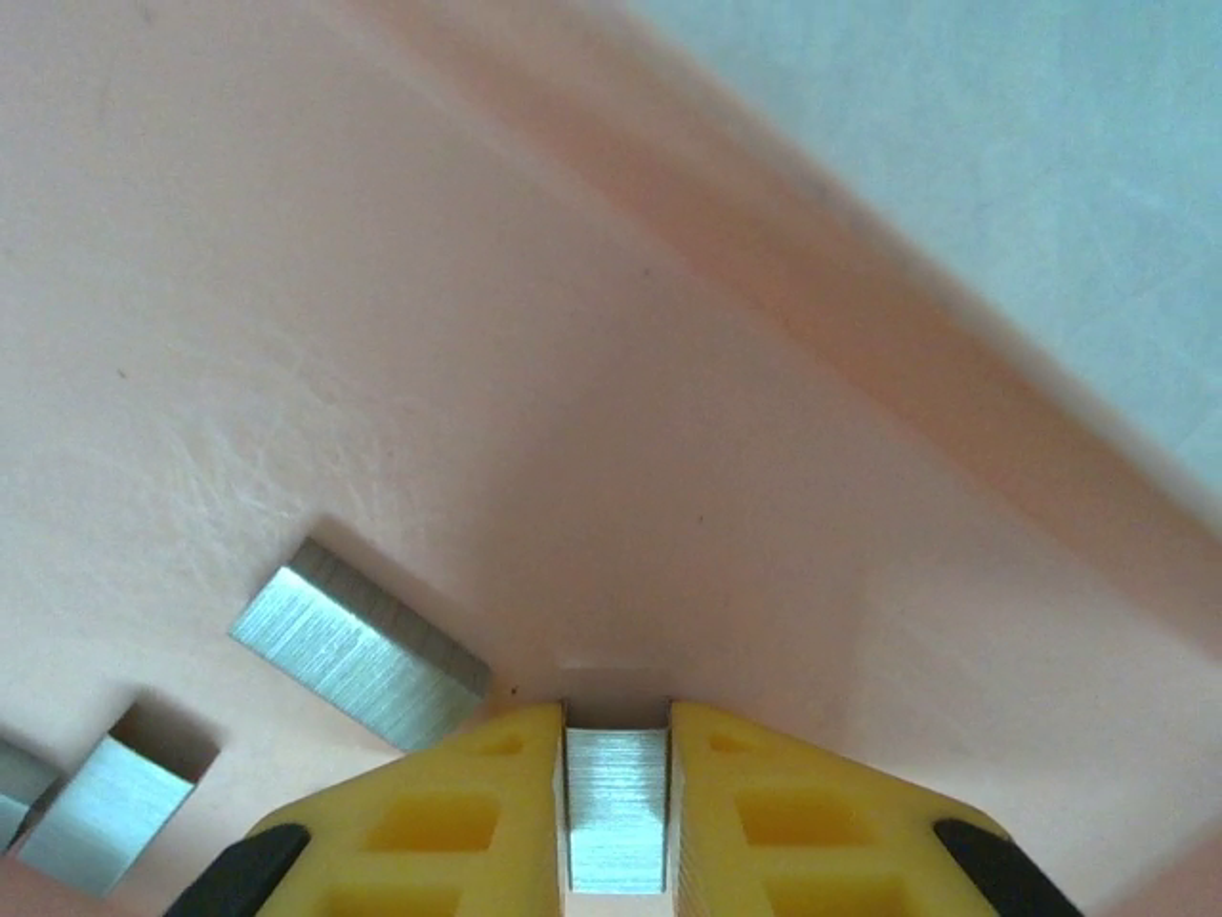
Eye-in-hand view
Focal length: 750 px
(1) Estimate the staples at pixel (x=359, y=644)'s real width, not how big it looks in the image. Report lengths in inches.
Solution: Around 0.6 in, I'd say.
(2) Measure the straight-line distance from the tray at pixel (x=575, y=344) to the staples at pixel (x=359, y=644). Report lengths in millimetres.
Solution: My estimate is 40 mm.
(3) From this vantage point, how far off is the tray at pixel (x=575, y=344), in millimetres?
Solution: Roughly 74 mm from the viewpoint.
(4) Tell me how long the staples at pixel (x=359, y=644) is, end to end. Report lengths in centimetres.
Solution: 2.7 cm, roughly.
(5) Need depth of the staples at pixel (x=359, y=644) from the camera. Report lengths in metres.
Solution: 0.081 m from the camera.
